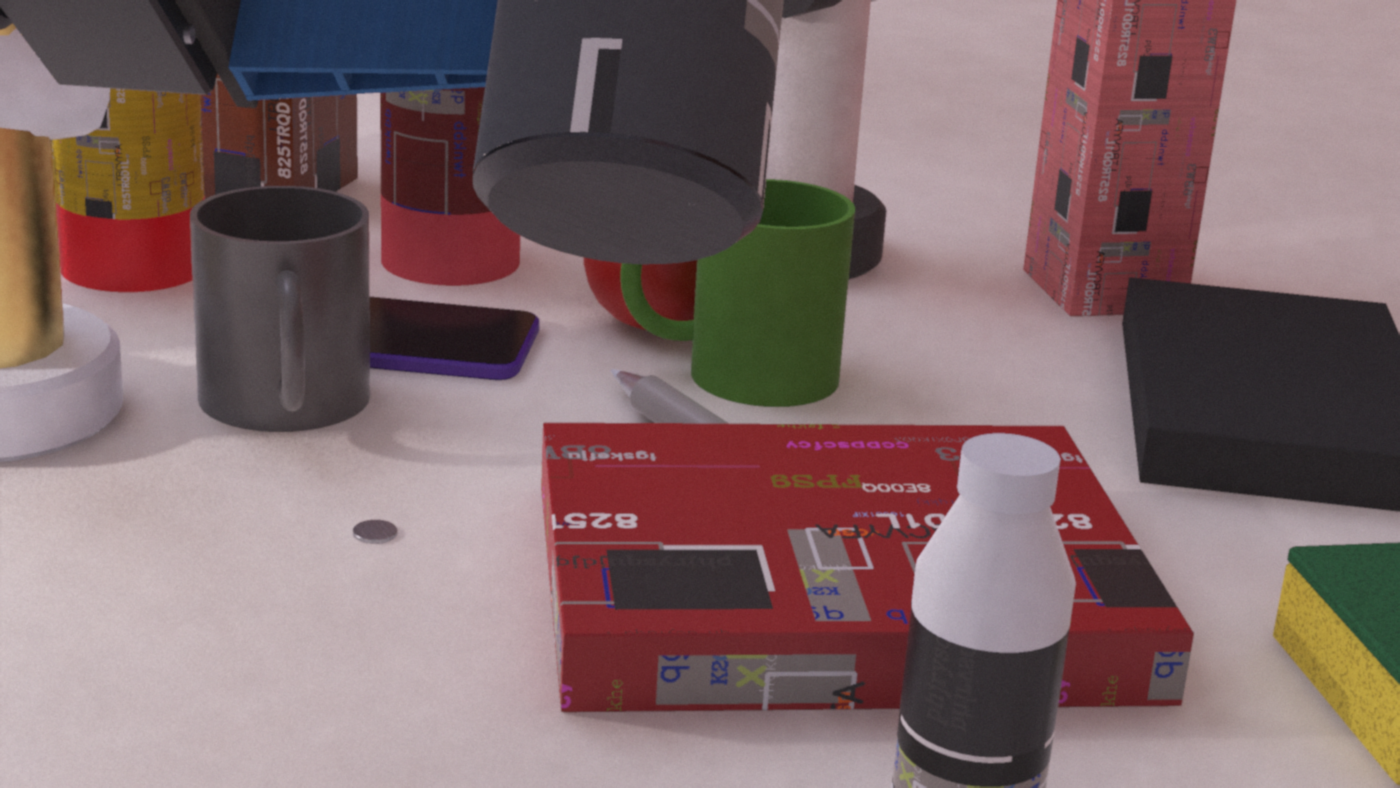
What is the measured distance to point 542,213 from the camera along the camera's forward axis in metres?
0.48

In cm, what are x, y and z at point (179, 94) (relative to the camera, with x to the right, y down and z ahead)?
(-26.3, -15.2, 107.5)

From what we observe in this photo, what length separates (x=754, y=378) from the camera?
1.01 m

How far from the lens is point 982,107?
4.962 ft

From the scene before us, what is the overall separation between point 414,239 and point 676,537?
0.37 metres

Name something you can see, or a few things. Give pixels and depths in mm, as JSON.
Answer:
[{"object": "box", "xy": [1264, 393], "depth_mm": 989}, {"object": "coin", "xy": [374, 531], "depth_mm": 869}]

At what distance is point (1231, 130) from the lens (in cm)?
149.5

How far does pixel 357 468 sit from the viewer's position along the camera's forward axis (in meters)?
0.93

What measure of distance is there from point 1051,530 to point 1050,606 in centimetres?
2.3

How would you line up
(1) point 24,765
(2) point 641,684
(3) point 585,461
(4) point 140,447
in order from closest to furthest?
(1) point 24,765, (2) point 641,684, (3) point 585,461, (4) point 140,447

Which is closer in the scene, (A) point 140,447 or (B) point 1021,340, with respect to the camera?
(A) point 140,447

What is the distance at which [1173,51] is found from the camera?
1.09m

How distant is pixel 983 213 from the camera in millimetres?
1295

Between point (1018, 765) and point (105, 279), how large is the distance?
0.61m

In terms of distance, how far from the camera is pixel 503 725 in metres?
0.75

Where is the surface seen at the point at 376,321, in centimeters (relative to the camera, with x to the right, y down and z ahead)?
(-16.1, -3.6, 106.0)

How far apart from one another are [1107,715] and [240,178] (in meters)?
0.65

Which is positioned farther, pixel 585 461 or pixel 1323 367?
pixel 1323 367
